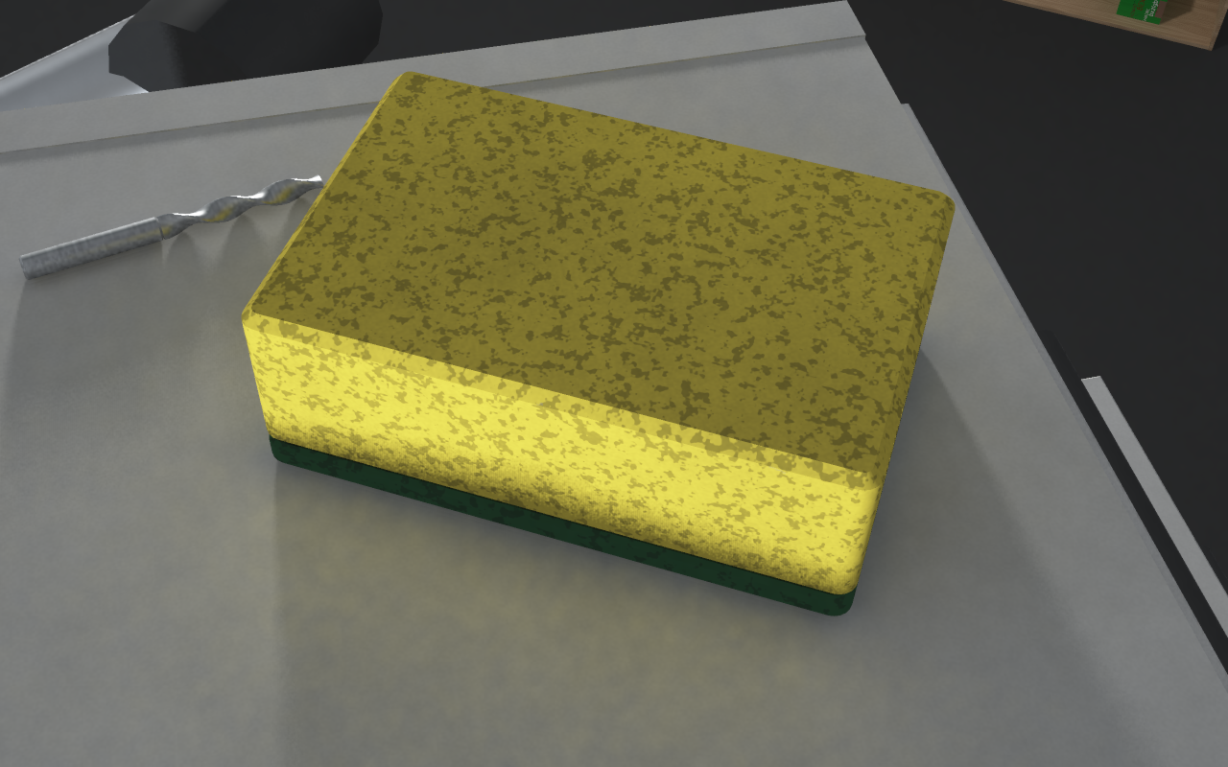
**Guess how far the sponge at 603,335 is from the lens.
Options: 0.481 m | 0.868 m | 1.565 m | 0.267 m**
0.267 m

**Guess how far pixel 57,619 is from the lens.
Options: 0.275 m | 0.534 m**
0.275 m

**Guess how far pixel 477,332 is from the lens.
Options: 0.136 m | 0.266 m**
0.266 m

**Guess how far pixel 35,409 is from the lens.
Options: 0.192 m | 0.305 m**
0.305 m

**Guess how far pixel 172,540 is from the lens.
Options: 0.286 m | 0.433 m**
0.286 m

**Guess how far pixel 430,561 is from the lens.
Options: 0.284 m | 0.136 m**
0.284 m

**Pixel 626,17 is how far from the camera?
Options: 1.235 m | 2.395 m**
2.395 m

